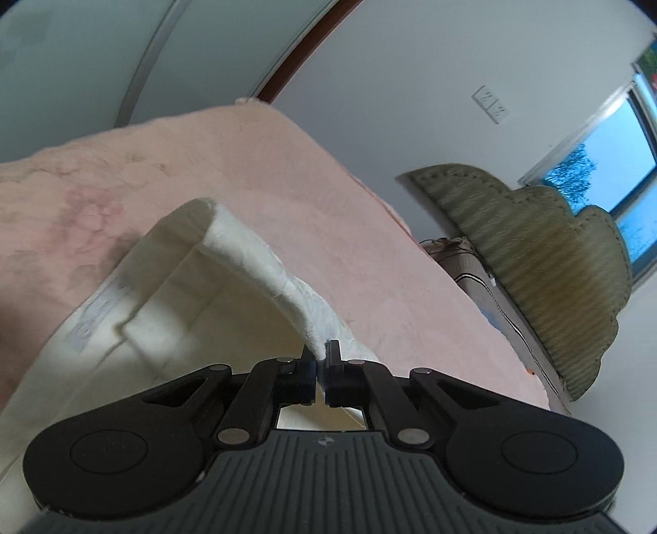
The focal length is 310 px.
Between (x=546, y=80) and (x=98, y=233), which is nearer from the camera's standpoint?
(x=98, y=233)

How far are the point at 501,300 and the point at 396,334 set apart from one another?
1.173 meters

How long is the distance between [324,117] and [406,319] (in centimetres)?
121.3

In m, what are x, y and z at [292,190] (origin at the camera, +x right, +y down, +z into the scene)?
(-0.046, -0.118, 0.406)

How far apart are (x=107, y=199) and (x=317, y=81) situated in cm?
136.3

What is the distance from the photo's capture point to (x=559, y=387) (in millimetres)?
1439

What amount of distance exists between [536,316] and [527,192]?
0.739m

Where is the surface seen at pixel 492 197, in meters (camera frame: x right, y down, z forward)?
(0.809, -0.386, 1.290)

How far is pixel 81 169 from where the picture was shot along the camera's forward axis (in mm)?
186

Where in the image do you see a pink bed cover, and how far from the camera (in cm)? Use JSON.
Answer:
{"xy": [287, 172], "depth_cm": 42.4}

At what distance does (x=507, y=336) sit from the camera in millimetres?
1045

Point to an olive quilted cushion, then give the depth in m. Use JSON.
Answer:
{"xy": [533, 254], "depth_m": 1.340}

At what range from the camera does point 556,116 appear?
101.5 centimetres

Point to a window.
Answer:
(607, 164)

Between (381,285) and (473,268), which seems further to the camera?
(473,268)

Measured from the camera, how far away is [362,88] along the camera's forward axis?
121.9 cm

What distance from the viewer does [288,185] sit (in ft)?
1.331

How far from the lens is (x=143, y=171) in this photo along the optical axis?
236 millimetres

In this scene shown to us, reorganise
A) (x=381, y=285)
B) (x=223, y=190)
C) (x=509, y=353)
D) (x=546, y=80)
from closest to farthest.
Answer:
(x=223, y=190) < (x=381, y=285) < (x=509, y=353) < (x=546, y=80)

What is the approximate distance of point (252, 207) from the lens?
0.323 meters
